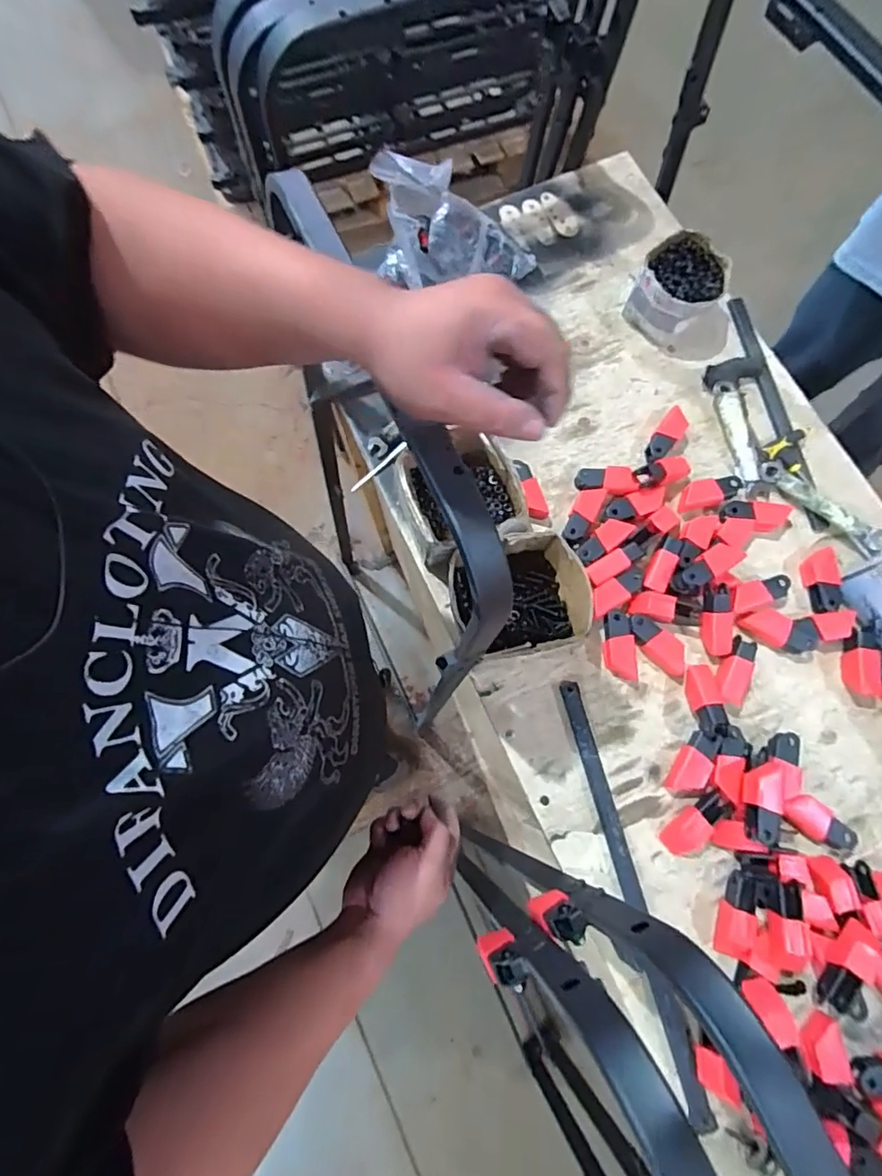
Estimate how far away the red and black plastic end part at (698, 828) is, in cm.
63.1
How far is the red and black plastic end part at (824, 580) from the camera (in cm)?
70.6
